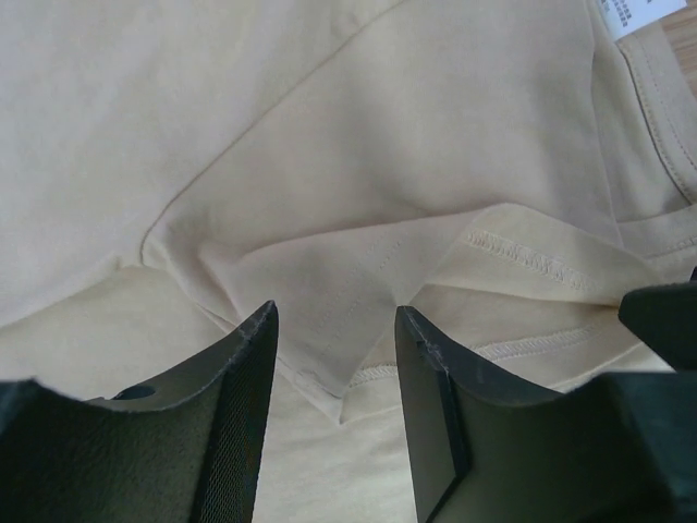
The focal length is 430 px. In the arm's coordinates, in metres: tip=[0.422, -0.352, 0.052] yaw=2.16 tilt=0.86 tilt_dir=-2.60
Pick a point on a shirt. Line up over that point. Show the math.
Shirt: at (361, 196)
Spot straight below the gripper: (339, 314)
Gap right in the picture ≈ 0.010 m
Gap up in the picture ≈ 0.045 m
Picture right, in the arm's axes = (cos(yaw), sin(yaw)) = (cos(2.16), sin(2.16)) = (-0.556, 0.831)
Picture up, in the arm's axes = (-sin(yaw), cos(yaw)) = (-0.831, -0.556)
Move = gap right * picture right + gap up * picture up = 0.010 * (-0.556, 0.831) + 0.045 * (-0.831, -0.556) = (-0.043, -0.017) m
Target = tip + move = (0.422, -0.352) + (-0.043, -0.017) = (0.379, -0.369) m
Distance to move = sqrt((-0.043)^2 + (-0.017)^2) = 0.046 m
Already lined up (within 0.02 m)? 0.046 >= 0.02, so no
